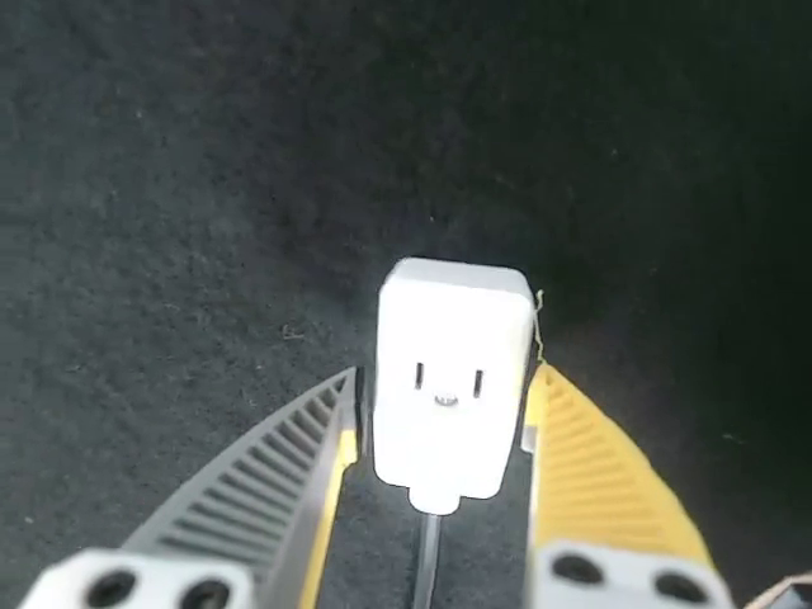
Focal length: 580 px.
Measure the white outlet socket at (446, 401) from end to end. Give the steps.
True size ~ 5.4 cm
Endpoints: (434, 514), (462, 263)
Apparent size = sqrt((462 - 434)**2 + (514 - 263)**2) = 253 px
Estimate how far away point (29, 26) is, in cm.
13.6
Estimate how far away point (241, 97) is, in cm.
13.3
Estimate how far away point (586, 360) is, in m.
0.14
